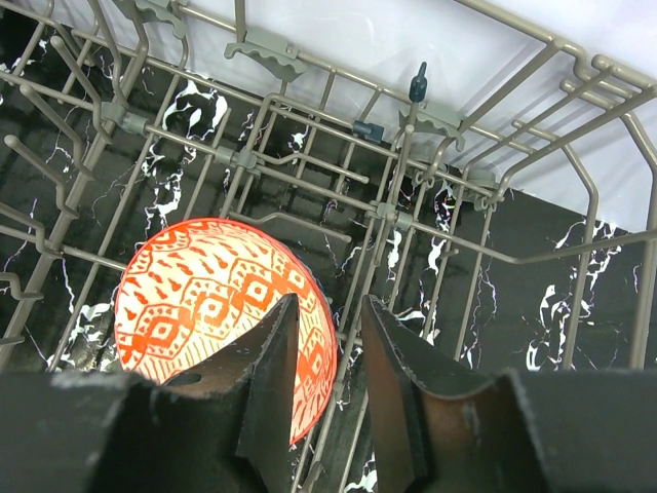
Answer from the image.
Suppose a camera move to centre the red bowl at (181, 297) is too large. Which side of centre will the red bowl at (181, 297) end up on, right or left?
right

If this image were projected onto a see-through screen, is the dish rack at (603, 82) on the left or right for viewers on the projector's side?
right

